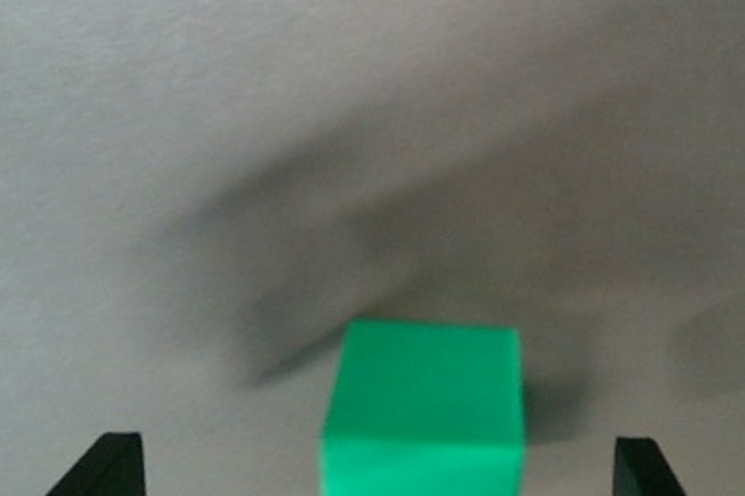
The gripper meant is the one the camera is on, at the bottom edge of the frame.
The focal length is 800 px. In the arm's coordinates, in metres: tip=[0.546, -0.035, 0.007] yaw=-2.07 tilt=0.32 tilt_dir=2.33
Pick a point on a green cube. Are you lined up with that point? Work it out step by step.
Green cube: pixel (420, 464)
Where the gripper would land: (380, 487)
Error right in the image ~ 0.011 m
Error up in the image ~ 0.025 m
Image right, in the arm's axes = (cos(yaw), sin(yaw)) = (cos(-2.07), sin(-2.07)) = (-0.479, -0.878)
Image up, in the arm's axes = (-sin(yaw), cos(yaw)) = (0.878, -0.479)
Move = error right * image right + error up * image up = 0.011 * (-0.479, -0.878) + 0.025 * (0.878, -0.479) = (0.017, -0.022) m
Target = tip + move = (0.546, -0.035) + (0.017, -0.022) = (0.563, -0.057) m
Length of the move = sqrt(0.017**2 + (-0.022)**2) = 0.028 m
Lined up (within 0.02 m)? 0.028 >= 0.02, so no
